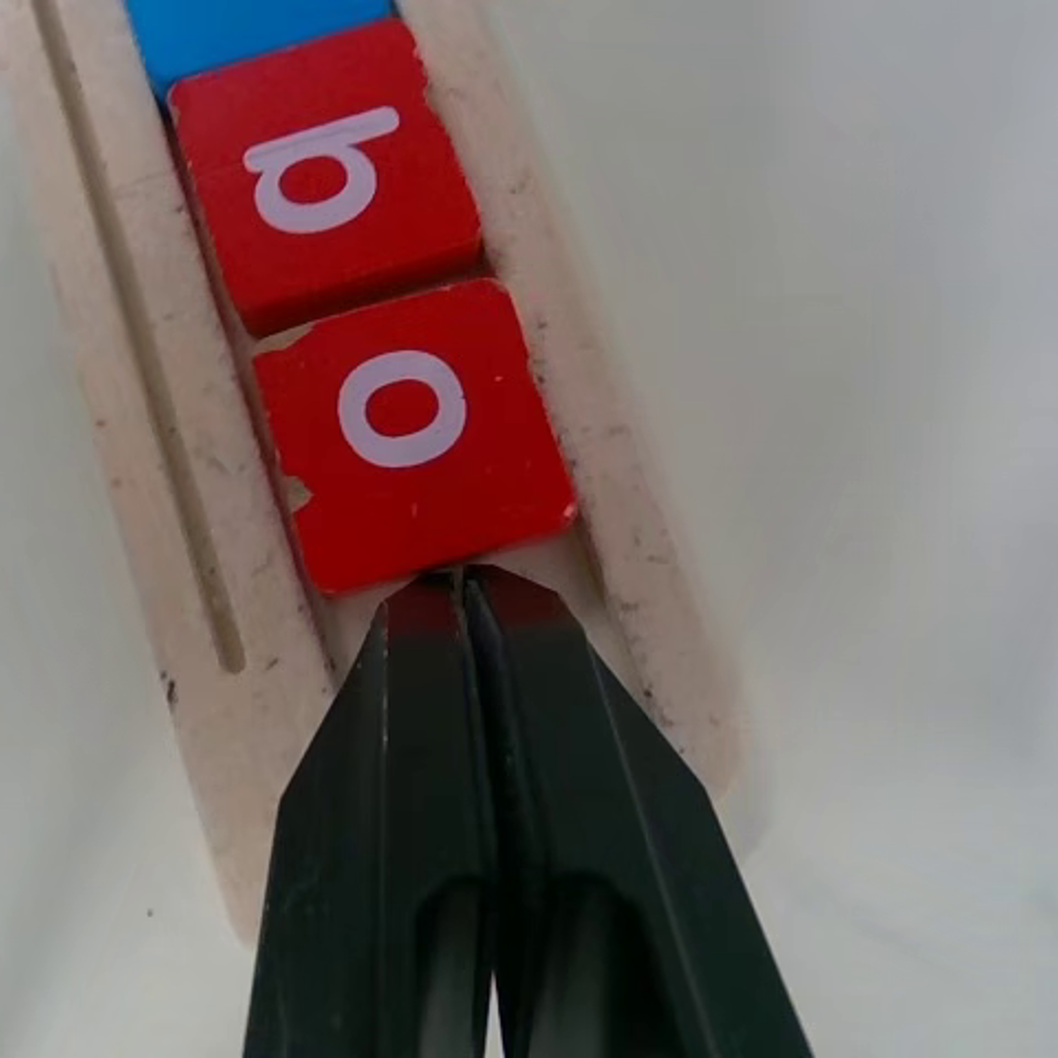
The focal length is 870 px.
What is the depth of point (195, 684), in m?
0.100
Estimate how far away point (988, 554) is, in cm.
11.0
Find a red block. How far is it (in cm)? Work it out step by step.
Position in the image: (331, 188)
Edges: (286, 50), (368, 301)
Size in pixels = √((368 - 286)² + (301 - 50)²) = 264 px
True size ≈ 3.3 cm
Distance from the camera = focal length · true size / size in pixels = 870 · 3.3 / 264 = 10.9 cm
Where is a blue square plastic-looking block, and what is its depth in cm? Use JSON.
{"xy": [190, 38], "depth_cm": 10.8}
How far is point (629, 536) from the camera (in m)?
0.101
